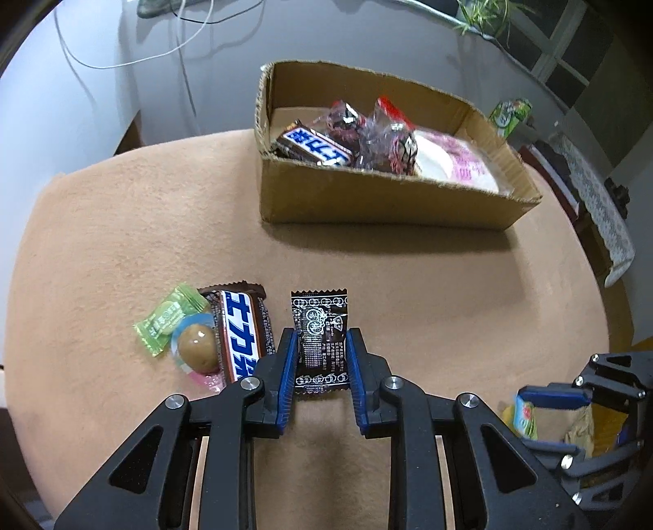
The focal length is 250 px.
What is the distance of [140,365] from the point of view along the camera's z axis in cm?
11.4

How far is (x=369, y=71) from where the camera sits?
0.198 metres

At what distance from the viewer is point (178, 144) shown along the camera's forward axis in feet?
0.624

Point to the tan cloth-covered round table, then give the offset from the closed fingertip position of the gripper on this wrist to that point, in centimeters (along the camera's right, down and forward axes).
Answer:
(123, 228), offset (-15.3, -6.7, 1.6)

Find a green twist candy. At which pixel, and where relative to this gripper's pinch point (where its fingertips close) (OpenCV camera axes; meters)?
(167, 320), offset (-0.091, -0.005, -0.004)

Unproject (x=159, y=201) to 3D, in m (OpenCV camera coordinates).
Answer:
(-0.128, -0.055, 0.162)

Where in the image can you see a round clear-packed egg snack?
(196, 347)

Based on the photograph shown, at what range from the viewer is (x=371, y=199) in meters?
0.147

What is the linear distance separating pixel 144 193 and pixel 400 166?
0.202 m

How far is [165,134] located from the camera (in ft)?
1.676

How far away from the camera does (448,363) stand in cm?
15.0

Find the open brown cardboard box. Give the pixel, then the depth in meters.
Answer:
(384, 200), 0.148 meters

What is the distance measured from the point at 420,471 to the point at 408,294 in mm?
134

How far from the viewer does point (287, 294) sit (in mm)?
152

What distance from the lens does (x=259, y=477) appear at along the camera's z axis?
10.1 centimetres

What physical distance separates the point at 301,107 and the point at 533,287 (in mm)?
319

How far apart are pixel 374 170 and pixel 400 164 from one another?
0.064 ft

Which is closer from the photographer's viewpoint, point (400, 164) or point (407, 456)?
point (407, 456)

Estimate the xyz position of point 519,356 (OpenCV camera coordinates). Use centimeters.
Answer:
(17.5, 7.6, 16.1)

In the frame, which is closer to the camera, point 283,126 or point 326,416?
point 326,416

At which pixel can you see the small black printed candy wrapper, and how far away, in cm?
(319, 326), 11.9 cm

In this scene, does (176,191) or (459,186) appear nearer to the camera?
(459,186)
